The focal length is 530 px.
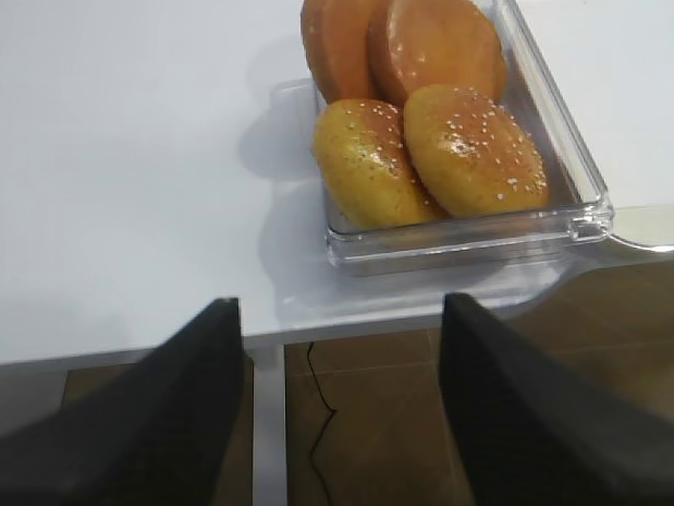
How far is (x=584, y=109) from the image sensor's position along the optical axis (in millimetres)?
346

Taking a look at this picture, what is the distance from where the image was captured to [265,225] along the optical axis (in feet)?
1.039

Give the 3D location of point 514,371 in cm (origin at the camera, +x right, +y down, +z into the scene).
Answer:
(2.8, 1.8, 8.5)

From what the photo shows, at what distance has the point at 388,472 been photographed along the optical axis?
3.511ft

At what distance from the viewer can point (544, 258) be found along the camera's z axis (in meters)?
0.282

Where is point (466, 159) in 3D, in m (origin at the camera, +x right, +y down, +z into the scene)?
(0.060, -0.043, 0.246)

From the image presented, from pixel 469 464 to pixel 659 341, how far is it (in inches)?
50.65

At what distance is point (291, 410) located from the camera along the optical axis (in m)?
1.143

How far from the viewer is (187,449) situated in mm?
85

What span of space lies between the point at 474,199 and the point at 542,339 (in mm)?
1068

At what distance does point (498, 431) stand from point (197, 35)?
1.393ft

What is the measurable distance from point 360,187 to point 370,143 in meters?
0.023

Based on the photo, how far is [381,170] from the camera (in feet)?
0.810

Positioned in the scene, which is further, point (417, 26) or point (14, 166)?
point (14, 166)

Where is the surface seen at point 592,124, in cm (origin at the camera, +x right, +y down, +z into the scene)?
(16.2, -8.1, 33.9)

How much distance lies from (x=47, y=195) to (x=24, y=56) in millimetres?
167

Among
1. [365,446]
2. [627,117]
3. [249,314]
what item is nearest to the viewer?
[249,314]

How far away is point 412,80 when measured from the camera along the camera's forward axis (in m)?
0.300

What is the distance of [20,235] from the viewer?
1.085 ft

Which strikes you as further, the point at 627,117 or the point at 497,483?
the point at 627,117

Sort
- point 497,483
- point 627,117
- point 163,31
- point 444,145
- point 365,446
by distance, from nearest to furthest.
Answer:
point 497,483, point 444,145, point 627,117, point 163,31, point 365,446

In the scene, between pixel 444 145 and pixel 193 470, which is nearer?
pixel 193 470

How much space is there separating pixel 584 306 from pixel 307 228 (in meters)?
1.107
